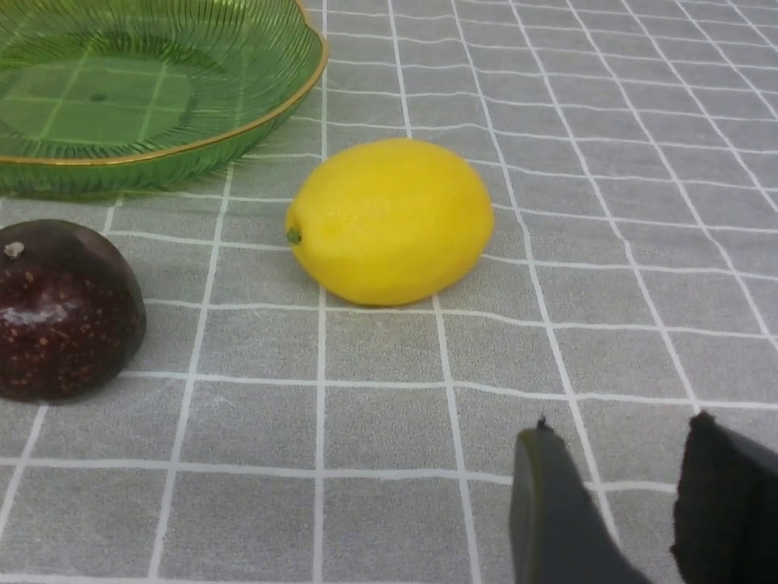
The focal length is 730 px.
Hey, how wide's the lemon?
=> about 8.0 cm
